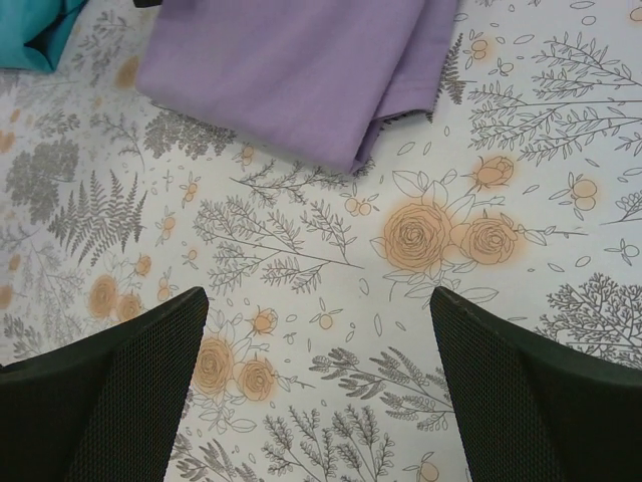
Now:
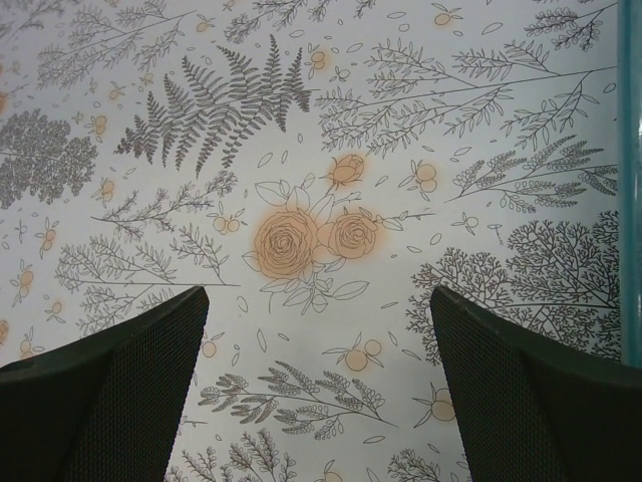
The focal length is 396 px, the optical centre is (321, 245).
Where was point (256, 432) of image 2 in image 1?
[360, 407]
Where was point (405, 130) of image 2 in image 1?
[568, 138]
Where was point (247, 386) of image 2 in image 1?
[357, 363]
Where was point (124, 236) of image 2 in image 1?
[258, 201]
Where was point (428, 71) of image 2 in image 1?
[610, 75]
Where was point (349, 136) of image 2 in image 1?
[502, 136]
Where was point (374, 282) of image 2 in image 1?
[504, 293]
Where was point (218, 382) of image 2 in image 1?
[330, 353]
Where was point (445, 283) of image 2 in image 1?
[586, 310]
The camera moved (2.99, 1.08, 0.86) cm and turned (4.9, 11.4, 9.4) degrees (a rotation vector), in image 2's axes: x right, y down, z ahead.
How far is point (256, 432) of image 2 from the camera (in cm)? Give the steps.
Match in image 1: (360, 407)
Lens distortion: small
With the camera's turn undone = (360, 407) rotated by (-4.9, -11.4, -9.4) degrees = (311, 444)
Shift in x = 311 - 256 = 55 px
Pixels from centre = 311 - 321 = -10 px
Depth = (focal length * move right - pixels from centre * move ahead) / shift = (396 * 2.99 - (-10) * 0.86) / 55 = (1184.04 - (-8.6)) / 55 = 1192.64 / 55 = 21.7 cm
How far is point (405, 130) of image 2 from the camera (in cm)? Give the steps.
Match in image 1: (568, 138)
Lens distortion: small
With the camera's turn undone = (568, 138) rotated by (-4.9, -11.4, -9.4) degrees = (451, 153)
Shift in x = 451 - 405 = 46 px
Pixels from centre = 451 - 321 = 130 px
Depth = (focal length * move right - pixels from centre * move ahead) / shift = (396 * 2.99 - 130 * 0.86) / 46 = (1184.04 - 111.8) / 46 = 1072.24 / 46 = 23.3 cm
